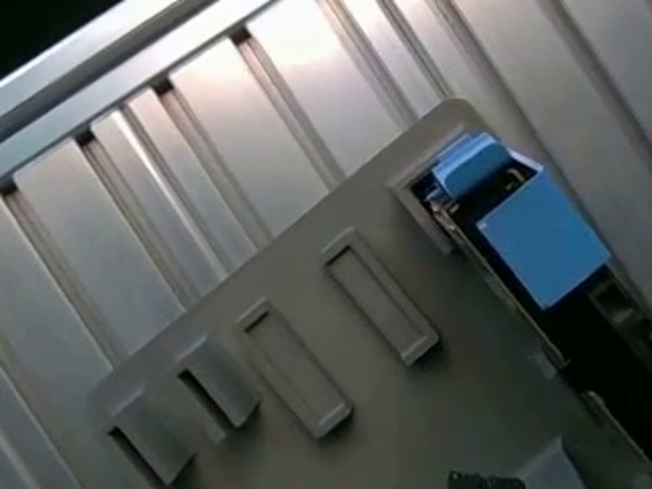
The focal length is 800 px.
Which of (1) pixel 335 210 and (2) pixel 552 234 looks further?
(1) pixel 335 210

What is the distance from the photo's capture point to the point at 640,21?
32.2cm

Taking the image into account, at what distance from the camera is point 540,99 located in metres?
0.33

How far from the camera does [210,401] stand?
331 mm

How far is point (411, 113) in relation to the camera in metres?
0.34

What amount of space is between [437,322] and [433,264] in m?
0.03

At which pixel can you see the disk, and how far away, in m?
(608, 333), 0.184 m

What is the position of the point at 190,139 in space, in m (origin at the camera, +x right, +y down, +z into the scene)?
(-0.057, -0.045, 0.349)

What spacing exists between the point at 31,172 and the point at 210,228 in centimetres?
8.0

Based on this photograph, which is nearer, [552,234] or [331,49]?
[552,234]

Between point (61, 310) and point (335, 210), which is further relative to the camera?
point (61, 310)

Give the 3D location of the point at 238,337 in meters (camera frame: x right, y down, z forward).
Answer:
(-0.034, 0.037, 0.334)

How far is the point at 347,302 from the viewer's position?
13.29 inches

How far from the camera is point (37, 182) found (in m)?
0.36

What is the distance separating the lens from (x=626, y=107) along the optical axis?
32.6 cm

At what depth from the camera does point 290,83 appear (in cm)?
34.1

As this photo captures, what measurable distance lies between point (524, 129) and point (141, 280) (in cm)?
17.6

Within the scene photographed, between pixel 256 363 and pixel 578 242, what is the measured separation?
0.18m
